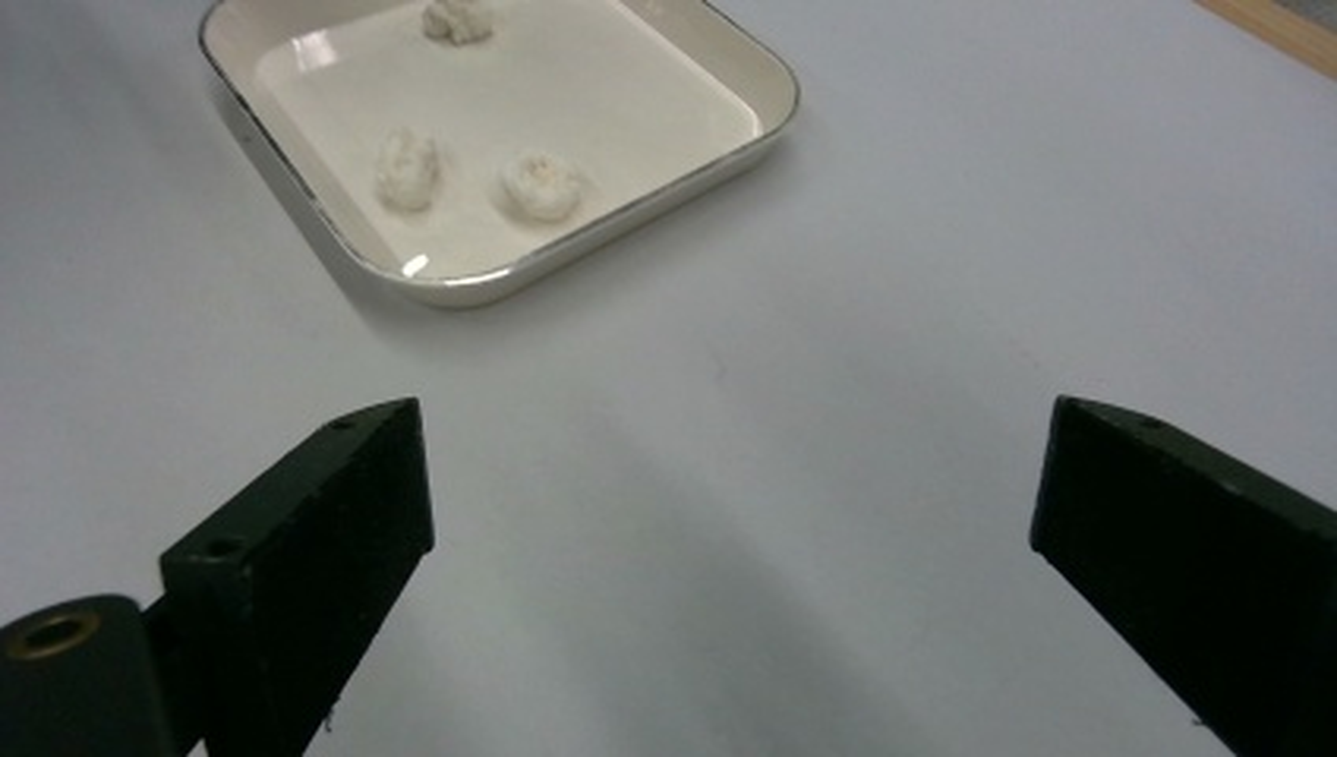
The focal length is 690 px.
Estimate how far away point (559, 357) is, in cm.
17.9
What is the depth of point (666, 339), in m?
0.185
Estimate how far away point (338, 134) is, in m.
0.212
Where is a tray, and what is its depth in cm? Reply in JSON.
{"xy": [629, 86], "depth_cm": 23.6}
